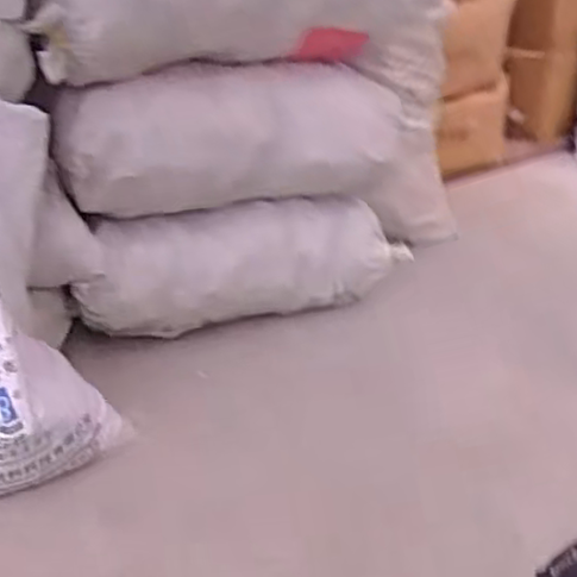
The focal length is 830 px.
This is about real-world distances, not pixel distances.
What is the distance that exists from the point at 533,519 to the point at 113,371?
42.73 inches

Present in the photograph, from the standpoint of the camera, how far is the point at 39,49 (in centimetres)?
184.1

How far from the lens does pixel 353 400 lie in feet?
7.354

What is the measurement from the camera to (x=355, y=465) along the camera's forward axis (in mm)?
1914

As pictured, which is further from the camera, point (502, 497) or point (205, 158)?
point (205, 158)

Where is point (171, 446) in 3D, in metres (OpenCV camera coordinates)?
(-0.259, 0.352, 1.827)

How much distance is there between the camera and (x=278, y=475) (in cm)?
182.0

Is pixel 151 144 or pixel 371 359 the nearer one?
pixel 151 144

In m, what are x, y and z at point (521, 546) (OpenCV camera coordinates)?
(0.459, 0.509, 1.644)

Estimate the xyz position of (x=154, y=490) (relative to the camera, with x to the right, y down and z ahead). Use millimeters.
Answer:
(-285, 430, 1737)

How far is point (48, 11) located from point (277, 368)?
1073 mm

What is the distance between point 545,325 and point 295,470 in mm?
951

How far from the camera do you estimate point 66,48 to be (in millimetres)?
1846

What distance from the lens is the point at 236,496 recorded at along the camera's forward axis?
5.750 feet

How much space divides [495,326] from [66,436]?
1.291 m

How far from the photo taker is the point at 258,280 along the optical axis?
7.591 ft

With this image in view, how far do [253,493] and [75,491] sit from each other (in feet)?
1.248

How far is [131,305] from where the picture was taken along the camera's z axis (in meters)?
1.980

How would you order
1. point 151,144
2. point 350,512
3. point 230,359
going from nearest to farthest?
point 350,512 → point 151,144 → point 230,359

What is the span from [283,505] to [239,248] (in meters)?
0.783

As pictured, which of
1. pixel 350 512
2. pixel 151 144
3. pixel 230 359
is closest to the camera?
pixel 350 512

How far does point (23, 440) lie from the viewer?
154.1 centimetres

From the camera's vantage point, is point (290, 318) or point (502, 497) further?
point (290, 318)
